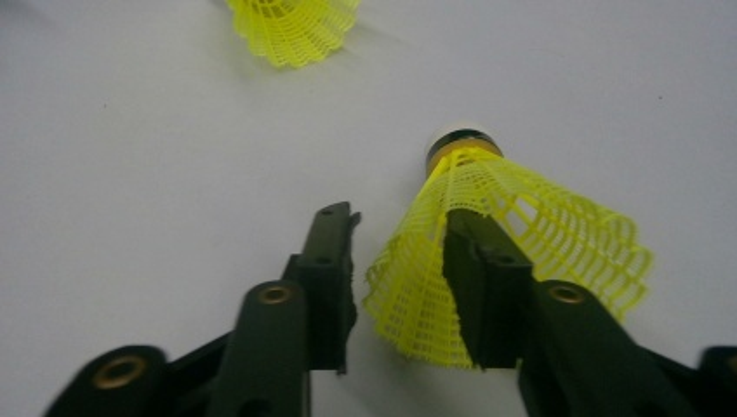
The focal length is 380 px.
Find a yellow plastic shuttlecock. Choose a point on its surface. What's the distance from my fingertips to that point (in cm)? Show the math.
Where the fingertips would meet: at (397, 230), depth ≈ 11.2 cm
Yellow plastic shuttlecock: at (292, 30), depth ≈ 19.8 cm
Forward = object depth - fingertip depth = 19.8 - 11.2 = 8.6 cm
Right of the fingertips ≈ -4.8 cm
Down from the fingertips ≈ -10.0 cm
Total distance = sqrt(forward^2 + right^2 + down^2) = sqrt(8.6^2 + (-4.8)^2 + (-10.0)^2) = 14.0 cm
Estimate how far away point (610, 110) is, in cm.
17.7
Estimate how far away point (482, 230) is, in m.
0.08
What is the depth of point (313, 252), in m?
0.08
